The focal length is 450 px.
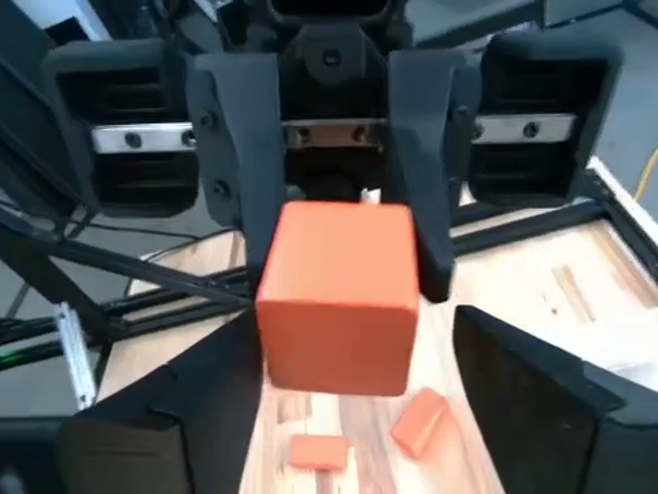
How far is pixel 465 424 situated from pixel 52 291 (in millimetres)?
554

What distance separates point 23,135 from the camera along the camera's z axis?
2.43 metres

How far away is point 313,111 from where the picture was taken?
6.52 inches

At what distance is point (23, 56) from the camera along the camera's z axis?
8.253ft

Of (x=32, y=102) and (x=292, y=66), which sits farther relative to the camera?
(x=32, y=102)

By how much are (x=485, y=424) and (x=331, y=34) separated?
13.0 cm

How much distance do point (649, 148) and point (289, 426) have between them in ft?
6.65

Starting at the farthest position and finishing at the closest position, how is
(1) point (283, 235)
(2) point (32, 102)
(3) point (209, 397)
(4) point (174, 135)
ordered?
(2) point (32, 102), (4) point (174, 135), (1) point (283, 235), (3) point (209, 397)

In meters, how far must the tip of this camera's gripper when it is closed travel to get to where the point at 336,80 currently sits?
0.09

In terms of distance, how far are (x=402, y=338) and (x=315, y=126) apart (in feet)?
0.32

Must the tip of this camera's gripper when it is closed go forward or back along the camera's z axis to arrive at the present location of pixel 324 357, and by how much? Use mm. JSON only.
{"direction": "back", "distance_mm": 17}

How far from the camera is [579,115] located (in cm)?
15.0

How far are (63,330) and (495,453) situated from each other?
681 millimetres

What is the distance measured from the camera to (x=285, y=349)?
0.09 metres

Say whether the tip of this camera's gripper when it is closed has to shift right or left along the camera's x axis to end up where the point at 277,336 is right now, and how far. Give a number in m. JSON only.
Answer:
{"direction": "left", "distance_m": 0.019}

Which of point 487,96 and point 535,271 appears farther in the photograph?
point 535,271

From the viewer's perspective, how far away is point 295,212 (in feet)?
0.33

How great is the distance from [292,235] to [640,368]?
1.614ft

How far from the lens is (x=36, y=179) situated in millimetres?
2456

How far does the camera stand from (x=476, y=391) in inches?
3.67

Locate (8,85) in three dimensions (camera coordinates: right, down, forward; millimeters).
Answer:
(-1768, -889, 2404)

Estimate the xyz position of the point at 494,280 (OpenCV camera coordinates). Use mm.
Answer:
(209, 43, 565)

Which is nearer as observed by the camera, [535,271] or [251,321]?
[251,321]

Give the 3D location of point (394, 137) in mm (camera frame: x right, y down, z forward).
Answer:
(19, -31, 128)

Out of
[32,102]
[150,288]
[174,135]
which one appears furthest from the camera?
[32,102]

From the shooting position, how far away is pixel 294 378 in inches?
3.80

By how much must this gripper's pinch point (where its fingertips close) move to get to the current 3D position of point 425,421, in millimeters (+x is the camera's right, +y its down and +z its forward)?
(86, 154, 330)
